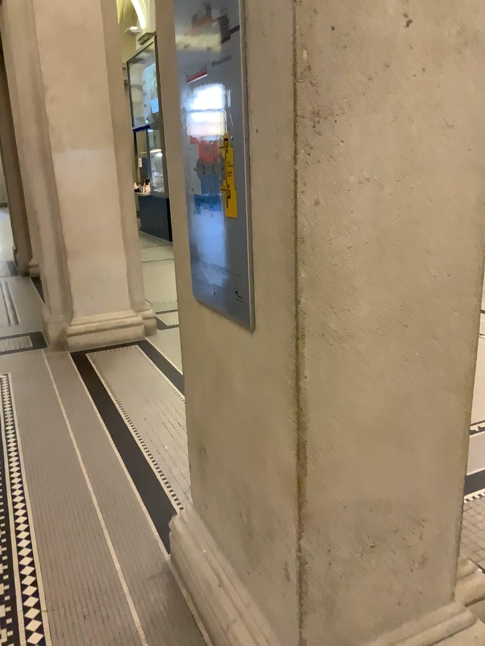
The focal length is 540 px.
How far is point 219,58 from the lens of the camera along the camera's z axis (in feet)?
4.26

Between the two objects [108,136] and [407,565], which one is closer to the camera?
[407,565]

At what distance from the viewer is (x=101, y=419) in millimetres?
3506

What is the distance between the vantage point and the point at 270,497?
1434mm

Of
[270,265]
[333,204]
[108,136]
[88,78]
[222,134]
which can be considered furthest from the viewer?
[108,136]

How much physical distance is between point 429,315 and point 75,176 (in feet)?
13.3

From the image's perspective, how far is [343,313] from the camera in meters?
1.22

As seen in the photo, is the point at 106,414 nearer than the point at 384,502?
No

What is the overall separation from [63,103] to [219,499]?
385cm

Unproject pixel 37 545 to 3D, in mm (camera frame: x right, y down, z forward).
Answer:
(-891, 1004, 2357)

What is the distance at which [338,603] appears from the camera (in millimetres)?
1434

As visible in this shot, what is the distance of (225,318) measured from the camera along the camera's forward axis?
1513mm

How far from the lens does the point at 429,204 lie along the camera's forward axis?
1.25 m

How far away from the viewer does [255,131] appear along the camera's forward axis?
1202 mm

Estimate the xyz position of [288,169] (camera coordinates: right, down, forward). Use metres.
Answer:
(0.10, -0.30, 1.10)

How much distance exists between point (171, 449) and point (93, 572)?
0.98 metres

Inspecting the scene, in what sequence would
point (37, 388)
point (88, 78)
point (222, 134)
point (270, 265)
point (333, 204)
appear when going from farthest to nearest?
point (88, 78) > point (37, 388) > point (222, 134) > point (270, 265) > point (333, 204)

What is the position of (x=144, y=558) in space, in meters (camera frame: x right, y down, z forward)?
(-0.41, 1.01, 2.25)

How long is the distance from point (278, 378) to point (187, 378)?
684mm

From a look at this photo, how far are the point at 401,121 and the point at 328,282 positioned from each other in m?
0.38

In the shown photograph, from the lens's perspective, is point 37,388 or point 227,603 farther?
point 37,388

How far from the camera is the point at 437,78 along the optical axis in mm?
1168

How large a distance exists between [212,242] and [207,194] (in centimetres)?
13
